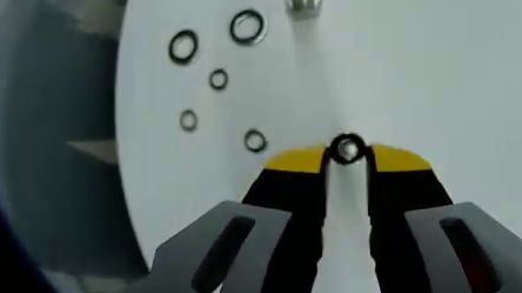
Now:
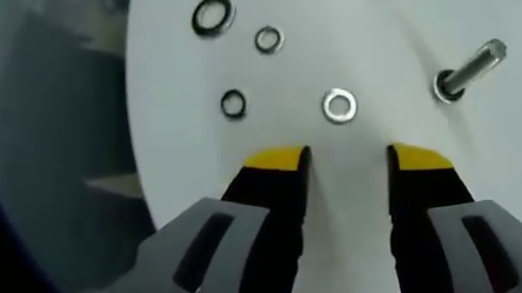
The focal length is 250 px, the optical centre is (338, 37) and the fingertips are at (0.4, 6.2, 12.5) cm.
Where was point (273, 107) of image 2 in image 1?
[215, 131]
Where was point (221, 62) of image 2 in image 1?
[185, 87]
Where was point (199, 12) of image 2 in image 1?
[175, 41]
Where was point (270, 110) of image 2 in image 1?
[213, 132]
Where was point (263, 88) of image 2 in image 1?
[210, 116]
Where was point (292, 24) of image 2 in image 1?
[238, 71]
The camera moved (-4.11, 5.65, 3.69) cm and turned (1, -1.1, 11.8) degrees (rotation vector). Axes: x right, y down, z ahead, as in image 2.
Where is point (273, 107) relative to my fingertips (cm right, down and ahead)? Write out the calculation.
Same point in image 1: (215, 131)
Lens distortion: too large to triangulate
Estimated depth ≈ 13.5 cm
Right of the camera ≈ -3.7 cm
Down from the camera ≈ 4.0 cm
From the fingertips = (right, down, depth) - fingertips = (-3.7, 4.0, 13.5) - (0.4, 6.2, 12.5) = (-4.1, -2.2, 1.0) cm
Between the fingers? no
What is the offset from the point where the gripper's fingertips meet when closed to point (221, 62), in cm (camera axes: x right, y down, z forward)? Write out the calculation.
Same point in image 1: (185, 87)
Lens distortion: too large to triangulate
Estimated depth ≈ 14.9 cm
Right of the camera ≈ -7.6 cm
Down from the camera ≈ 1.6 cm
From the fingertips = (right, down, depth) - fingertips = (-7.6, 1.6, 14.9) - (0.4, 6.2, 12.5) = (-8.0, -4.6, 2.4) cm
Between the fingers? no
